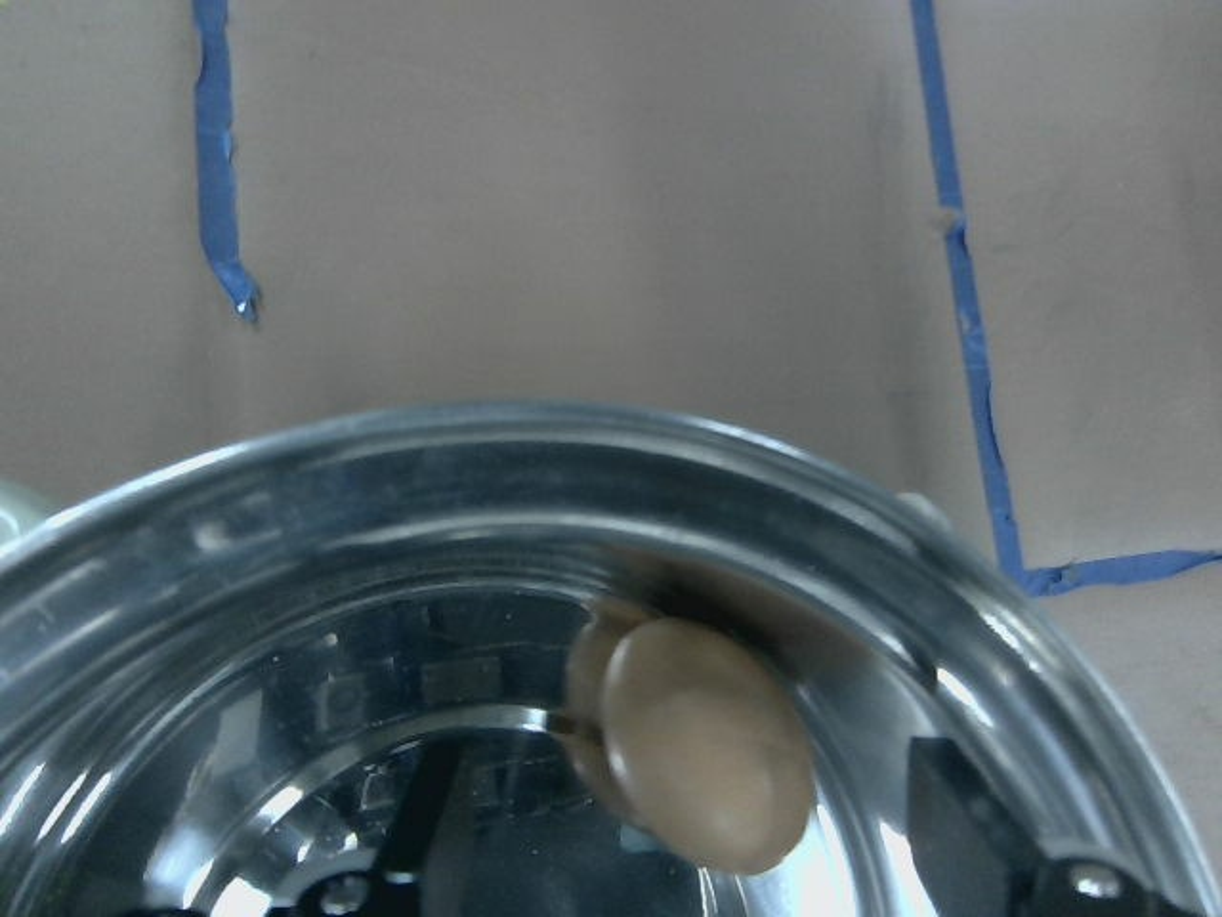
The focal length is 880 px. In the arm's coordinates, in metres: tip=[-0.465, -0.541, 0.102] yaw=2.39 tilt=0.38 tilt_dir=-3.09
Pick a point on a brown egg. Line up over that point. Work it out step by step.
Brown egg: pixel (701, 726)
Spot straight below the gripper: (646, 758)
Gap right in the picture ≈ 0.011 m
Gap up in the picture ≈ 0.005 m
Picture right, in the arm's axes = (cos(yaw), sin(yaw)) = (cos(2.39), sin(2.39)) = (-0.731, 0.683)
Picture up, in the arm's axes = (-sin(yaw), cos(yaw)) = (-0.683, -0.731)
Move = gap right × picture right + gap up × picture up = 0.011 × (-0.731, 0.683) + 0.005 × (-0.683, -0.731) = (-0.011, 0.004) m
New position = tip + move = (-0.465, -0.541) + (-0.011, 0.004) = (-0.476, -0.537) m
Distance to move = √((-0.011)² + 0.004²) = 0.012 m
Lined up before moving (within 0.02 m)? 0.012 < 0.02, so yes
